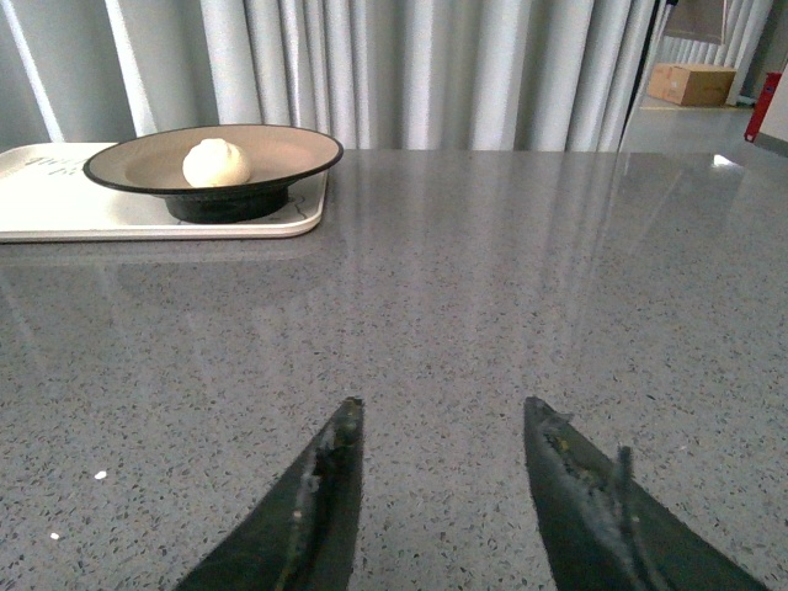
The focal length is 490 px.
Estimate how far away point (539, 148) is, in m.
0.697
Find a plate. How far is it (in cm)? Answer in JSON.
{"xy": [286, 154], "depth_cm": 51.2}
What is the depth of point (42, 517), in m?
0.190
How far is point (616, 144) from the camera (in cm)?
68.8
